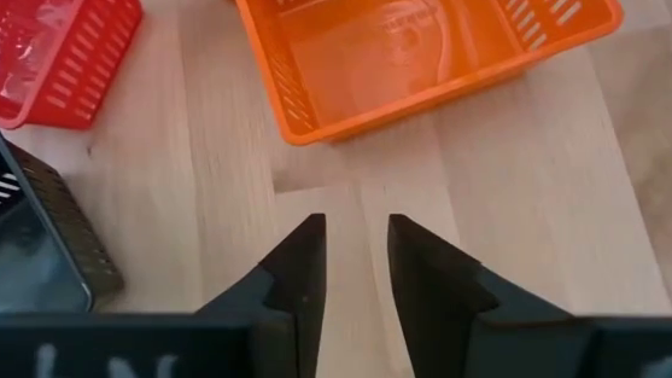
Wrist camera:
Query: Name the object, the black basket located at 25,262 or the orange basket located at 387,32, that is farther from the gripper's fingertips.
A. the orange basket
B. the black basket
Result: B
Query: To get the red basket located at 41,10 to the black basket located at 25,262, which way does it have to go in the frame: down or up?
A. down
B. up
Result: A
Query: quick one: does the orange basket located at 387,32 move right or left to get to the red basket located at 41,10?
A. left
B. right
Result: A
